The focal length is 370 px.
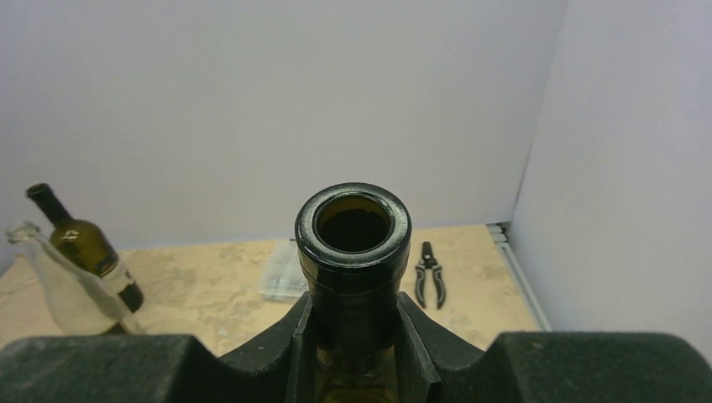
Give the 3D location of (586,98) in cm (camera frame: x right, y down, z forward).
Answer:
(34.8, -16.6, 56.0)

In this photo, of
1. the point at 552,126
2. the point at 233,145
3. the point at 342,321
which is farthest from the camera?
the point at 233,145

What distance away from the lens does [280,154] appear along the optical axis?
2.422 feet

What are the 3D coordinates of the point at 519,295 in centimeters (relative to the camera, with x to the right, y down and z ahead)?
(30.5, 17.3, 70.6)

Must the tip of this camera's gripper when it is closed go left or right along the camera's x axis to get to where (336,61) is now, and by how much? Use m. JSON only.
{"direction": "left", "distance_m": 0.043}

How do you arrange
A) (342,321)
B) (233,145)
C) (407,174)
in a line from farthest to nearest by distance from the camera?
(407,174) > (233,145) > (342,321)

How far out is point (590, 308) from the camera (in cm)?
58.2

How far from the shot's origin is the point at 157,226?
2.723ft

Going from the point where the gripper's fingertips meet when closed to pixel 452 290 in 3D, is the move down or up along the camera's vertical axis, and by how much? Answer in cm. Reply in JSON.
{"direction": "down", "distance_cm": 13.3}

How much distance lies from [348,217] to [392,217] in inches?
0.52

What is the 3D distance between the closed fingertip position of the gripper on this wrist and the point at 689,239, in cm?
44.2

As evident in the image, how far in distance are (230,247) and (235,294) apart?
143 millimetres

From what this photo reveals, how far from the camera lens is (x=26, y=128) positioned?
0.68m

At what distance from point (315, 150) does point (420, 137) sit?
0.696ft

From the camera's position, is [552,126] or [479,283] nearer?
[552,126]

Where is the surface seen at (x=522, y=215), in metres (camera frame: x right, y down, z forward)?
(0.360, 0.021, 0.815)

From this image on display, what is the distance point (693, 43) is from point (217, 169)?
29.52 inches

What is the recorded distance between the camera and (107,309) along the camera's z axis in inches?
21.93

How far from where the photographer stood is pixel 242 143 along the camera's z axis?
0.72m

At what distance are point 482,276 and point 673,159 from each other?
404mm

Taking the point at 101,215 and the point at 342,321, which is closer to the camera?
the point at 342,321

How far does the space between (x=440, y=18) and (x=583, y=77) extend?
244mm

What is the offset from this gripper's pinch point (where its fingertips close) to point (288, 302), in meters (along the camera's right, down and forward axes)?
(-0.143, 0.154, 0.569)

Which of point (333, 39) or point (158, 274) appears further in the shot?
point (158, 274)

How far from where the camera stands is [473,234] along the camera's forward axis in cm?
84.4

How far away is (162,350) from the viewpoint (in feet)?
0.11

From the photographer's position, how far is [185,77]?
0.64 meters
